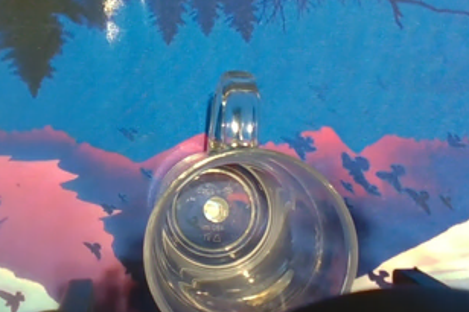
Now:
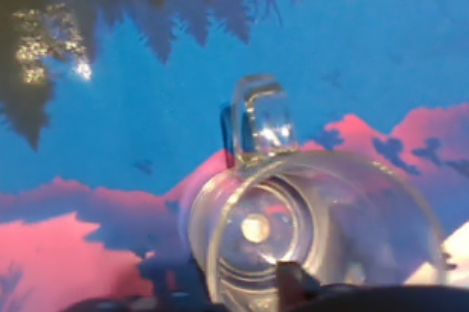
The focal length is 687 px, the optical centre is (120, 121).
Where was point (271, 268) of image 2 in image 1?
[222, 248]
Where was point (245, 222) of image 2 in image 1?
[208, 203]
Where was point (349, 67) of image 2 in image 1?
[337, 83]
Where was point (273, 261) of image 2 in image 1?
[225, 241]
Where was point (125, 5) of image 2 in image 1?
out of view
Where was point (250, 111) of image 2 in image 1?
[224, 104]
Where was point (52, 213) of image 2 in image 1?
[38, 156]
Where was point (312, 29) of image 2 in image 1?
[311, 41]
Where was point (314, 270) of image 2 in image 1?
[261, 257]
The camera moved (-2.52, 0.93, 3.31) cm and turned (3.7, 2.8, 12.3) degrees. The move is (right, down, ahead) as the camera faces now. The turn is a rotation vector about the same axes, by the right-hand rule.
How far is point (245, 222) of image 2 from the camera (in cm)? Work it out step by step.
Match in image 1: (208, 203)
Lens distortion: small
Without the rotation = (208, 203) rotated by (-3.7, -2.8, -12.3) degrees = (195, 230)
Disparity in x = 195 - 245 = -50 px
Pixels from centre = 195 - 120 = 75 px
Depth = (focal length * move right - pixels from centre * move ahead) / disparity = (687 * (-2.52) - 75 * 3.31) / (-50) = (-1731.24 - 248.25) / (-50) = -1979.49 / (-50) = 39.6 cm
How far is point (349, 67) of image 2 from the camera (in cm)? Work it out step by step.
Match in image 1: (337, 83)
Lens distortion: small
Without the rotation = (337, 83) rotated by (-3.7, -2.8, -12.3) degrees = (292, 86)
Disparity in x = 292 - 349 = -57 px
Pixels from centre = 292 - 120 = 172 px
Depth = (focal length * move right - pixels from centre * move ahead) / disparity = (687 * (-2.52) - 172 * 3.31) / (-57) = (-1731.24 - 569.32) / (-57) = -2300.56 / (-57) = 40.4 cm
